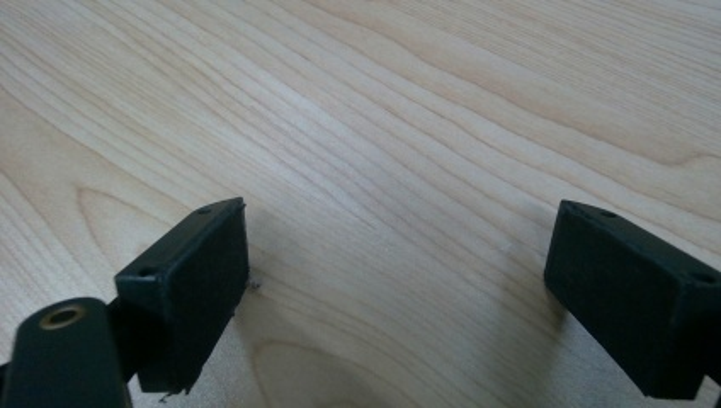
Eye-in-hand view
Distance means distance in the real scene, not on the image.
Going straight from point (329, 301) to point (34, 218) covers 93 millimetres.
Of point (51, 21) and point (329, 301), the more remote from the camera is point (51, 21).
The real-world distance between point (148, 266) and point (364, 63) is approximately 108 millimetres.
The depth offset of point (34, 218) relative to point (148, 266) is 51 millimetres.
Point (402, 58) lies at roughly 141 millimetres from the camera.
Point (364, 63) is at a depth of 140 millimetres.
The z-distance from the camera to point (424, 313) is 99 millimetres.
